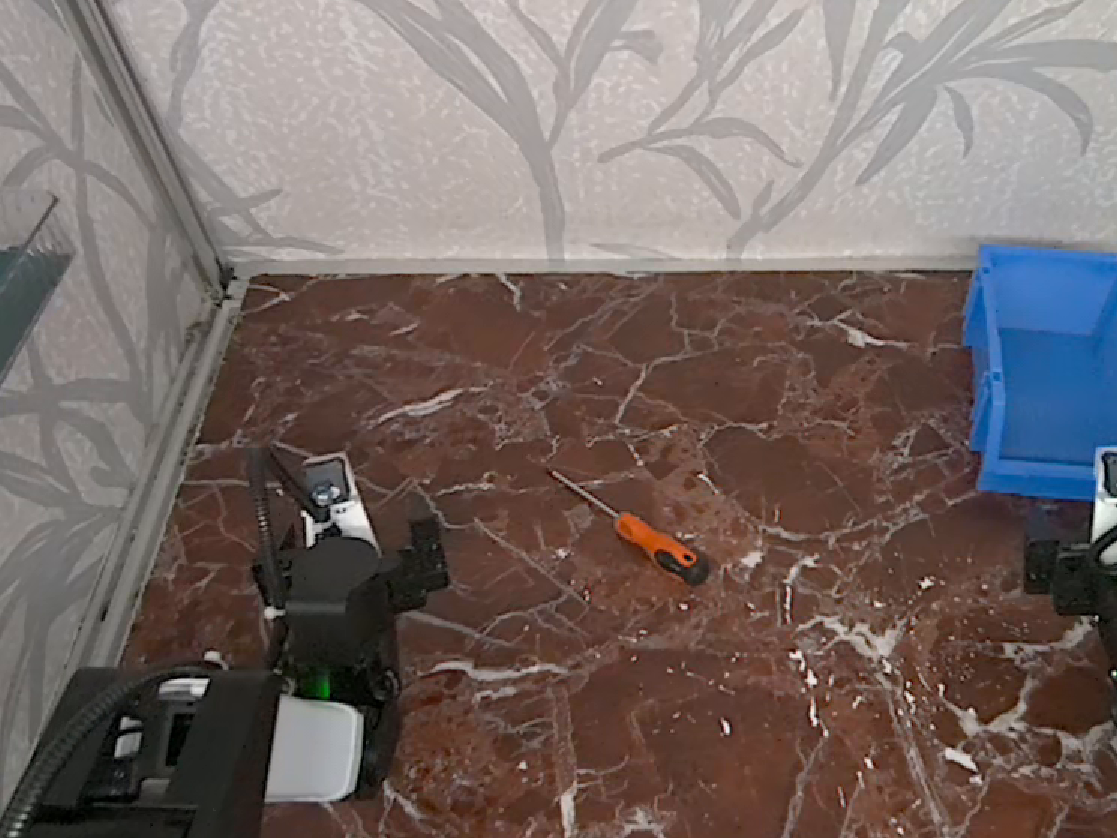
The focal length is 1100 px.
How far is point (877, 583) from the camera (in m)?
0.991
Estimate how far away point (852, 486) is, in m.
1.055
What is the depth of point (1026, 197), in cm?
121.6
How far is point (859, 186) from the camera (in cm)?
120.6
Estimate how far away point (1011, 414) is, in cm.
98.3
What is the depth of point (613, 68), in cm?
108.4
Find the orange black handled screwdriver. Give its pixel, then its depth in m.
(664, 550), 0.979 m
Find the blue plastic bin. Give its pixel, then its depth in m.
(1060, 360), 1.148 m
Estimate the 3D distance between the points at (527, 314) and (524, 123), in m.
0.206
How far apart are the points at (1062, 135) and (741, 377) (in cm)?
42.3
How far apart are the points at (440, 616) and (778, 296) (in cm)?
50.0
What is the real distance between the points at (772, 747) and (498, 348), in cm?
50.7
